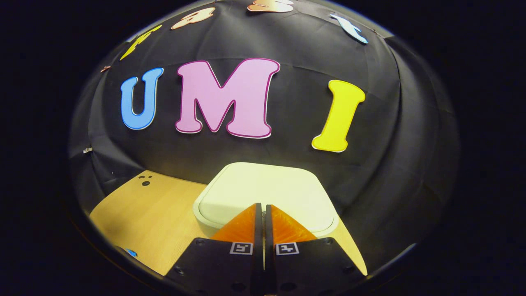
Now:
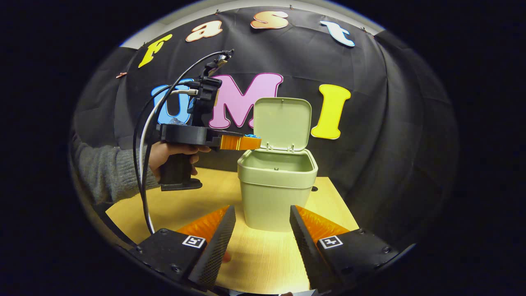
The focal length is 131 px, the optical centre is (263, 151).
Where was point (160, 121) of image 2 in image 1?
[125, 119]
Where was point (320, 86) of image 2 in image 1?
[330, 82]
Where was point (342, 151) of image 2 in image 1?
[346, 165]
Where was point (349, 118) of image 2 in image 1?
[359, 127]
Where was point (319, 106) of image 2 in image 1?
[327, 109]
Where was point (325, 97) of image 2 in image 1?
[335, 96]
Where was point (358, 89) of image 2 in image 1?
[372, 90]
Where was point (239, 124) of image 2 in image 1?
[214, 128]
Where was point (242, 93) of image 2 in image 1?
[221, 85]
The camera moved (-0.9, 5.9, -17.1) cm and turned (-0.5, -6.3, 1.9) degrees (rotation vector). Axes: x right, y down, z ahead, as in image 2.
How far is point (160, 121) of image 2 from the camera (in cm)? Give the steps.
Same point in image 1: (125, 119)
Lens distortion: too large to triangulate
Estimated depth ≈ 57.4 cm
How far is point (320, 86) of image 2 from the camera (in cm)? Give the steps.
Same point in image 1: (330, 82)
Lens distortion: too large to triangulate
Estimated depth ≈ 47.7 cm
